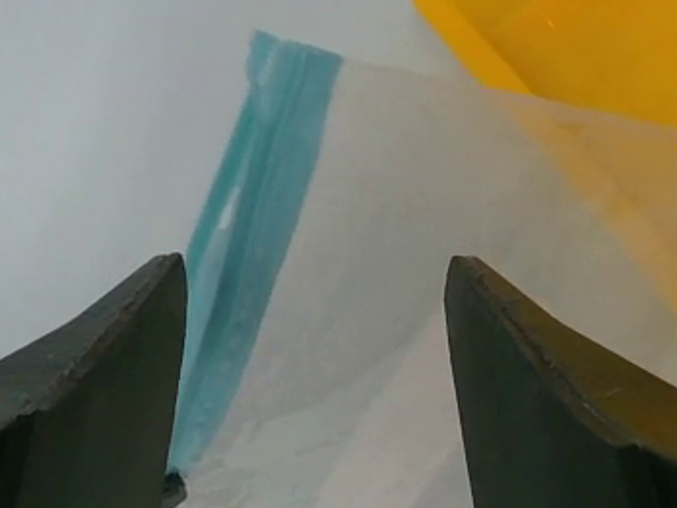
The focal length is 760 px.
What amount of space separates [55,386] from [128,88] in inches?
17.24

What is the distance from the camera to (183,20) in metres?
0.501

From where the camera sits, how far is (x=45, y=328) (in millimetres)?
434

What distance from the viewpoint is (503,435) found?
10.6cm

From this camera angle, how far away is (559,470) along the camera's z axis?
84 millimetres

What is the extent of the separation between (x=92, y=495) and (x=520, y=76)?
34.8 cm

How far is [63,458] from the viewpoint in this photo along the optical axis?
8.1cm

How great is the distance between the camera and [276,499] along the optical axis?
347mm

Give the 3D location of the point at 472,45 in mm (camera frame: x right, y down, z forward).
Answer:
(60, -93, 346)

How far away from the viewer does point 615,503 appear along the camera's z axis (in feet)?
0.229

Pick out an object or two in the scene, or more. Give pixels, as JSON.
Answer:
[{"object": "bag", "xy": [516, 229]}]

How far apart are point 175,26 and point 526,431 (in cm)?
45.9

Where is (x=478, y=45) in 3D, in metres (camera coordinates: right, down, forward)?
(0.062, -0.093, 0.346)

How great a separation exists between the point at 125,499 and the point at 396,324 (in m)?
0.266

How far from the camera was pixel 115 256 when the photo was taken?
439 millimetres

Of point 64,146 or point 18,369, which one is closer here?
point 18,369

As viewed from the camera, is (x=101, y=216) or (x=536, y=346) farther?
(x=101, y=216)

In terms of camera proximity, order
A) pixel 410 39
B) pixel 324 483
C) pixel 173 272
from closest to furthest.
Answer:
pixel 173 272
pixel 324 483
pixel 410 39
